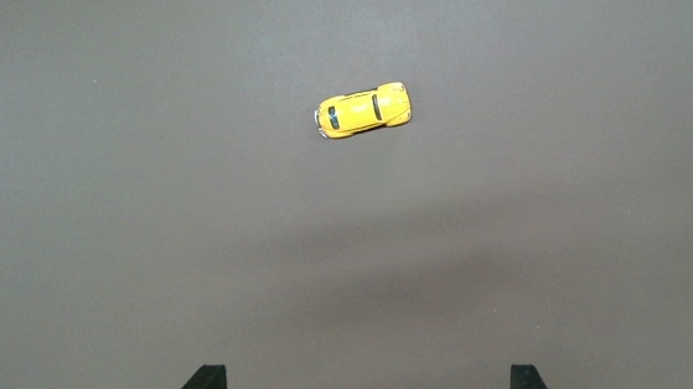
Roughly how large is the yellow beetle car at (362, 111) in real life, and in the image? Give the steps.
Real span ≈ 10.9 cm
Edges: (317, 123), (408, 100)
Apparent span = √((408 − 317)² + (123 − 100)²) = 94 px
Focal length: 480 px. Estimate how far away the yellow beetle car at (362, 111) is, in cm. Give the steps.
Depth = focal length × real span ÷ apparent span = 480 × 10.9 ÷ 94 = 55.7 cm
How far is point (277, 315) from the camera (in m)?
0.609
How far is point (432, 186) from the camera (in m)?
0.585
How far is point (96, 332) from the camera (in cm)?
60.8
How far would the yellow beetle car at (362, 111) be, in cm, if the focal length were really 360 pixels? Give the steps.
Depth = focal length × real span ÷ apparent span = 360 × 10.9 ÷ 94 = 41.7 cm
